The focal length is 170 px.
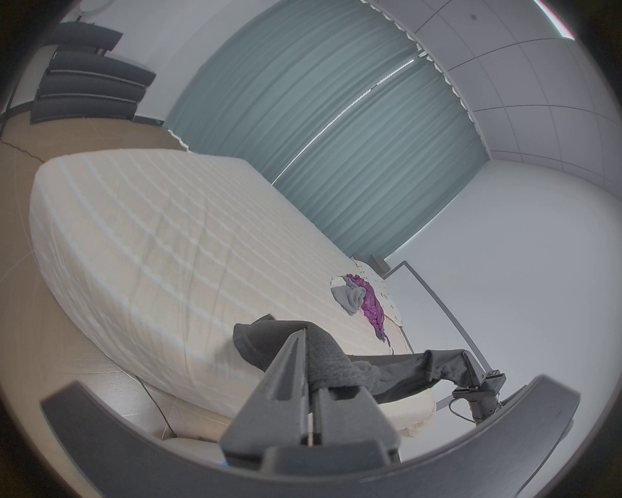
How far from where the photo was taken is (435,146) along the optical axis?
1.50 meters

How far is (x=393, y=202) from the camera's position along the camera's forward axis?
1.83m

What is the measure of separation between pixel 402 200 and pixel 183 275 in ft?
7.04

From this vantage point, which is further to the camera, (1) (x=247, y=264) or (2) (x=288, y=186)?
(2) (x=288, y=186)

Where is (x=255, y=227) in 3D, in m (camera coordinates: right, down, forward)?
(-0.231, -0.092, 0.686)

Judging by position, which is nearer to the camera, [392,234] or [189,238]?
[189,238]

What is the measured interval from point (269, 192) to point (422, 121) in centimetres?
188.7

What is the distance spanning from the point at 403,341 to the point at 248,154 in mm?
2309

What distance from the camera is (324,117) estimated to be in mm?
1435

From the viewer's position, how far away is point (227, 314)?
32.8 centimetres

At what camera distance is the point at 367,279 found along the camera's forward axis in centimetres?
151.3

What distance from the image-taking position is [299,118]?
56.66 inches

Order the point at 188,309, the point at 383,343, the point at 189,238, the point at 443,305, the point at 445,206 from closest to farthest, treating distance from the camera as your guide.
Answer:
the point at 188,309, the point at 189,238, the point at 383,343, the point at 443,305, the point at 445,206

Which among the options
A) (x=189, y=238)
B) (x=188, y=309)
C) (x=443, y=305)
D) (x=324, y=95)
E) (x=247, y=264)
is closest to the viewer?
(x=188, y=309)

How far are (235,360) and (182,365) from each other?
0.324 feet

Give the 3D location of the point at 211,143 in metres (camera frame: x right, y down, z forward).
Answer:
(-1.100, -1.173, 1.515)

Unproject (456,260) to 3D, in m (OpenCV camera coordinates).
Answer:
(1.415, 0.107, 1.301)

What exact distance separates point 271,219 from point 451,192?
2319 mm

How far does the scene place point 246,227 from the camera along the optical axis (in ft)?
2.05

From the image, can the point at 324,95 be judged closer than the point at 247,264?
No

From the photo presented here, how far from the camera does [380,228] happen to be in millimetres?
1984

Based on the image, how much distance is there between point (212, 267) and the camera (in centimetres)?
38.0

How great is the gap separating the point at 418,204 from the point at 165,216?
2325 mm
